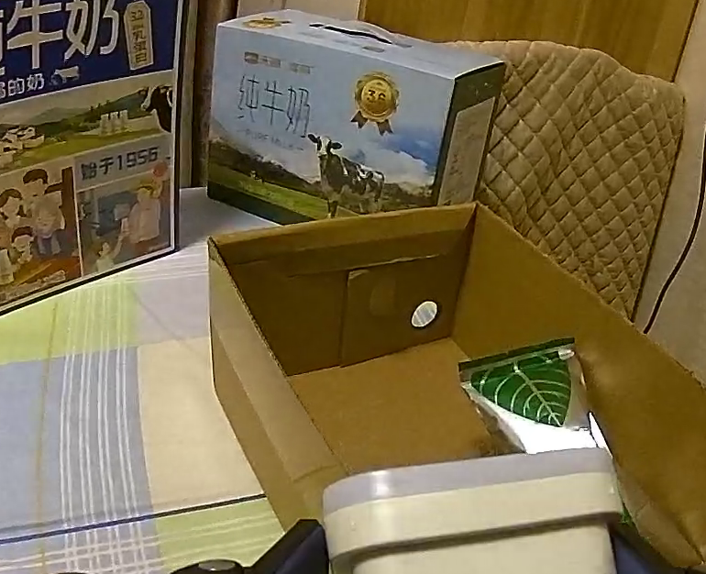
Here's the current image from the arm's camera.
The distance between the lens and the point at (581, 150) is 33.9 in.
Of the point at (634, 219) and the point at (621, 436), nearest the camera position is the point at (621, 436).
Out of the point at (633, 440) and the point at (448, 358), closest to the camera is the point at (633, 440).
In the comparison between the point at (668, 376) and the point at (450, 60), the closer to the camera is the point at (668, 376).
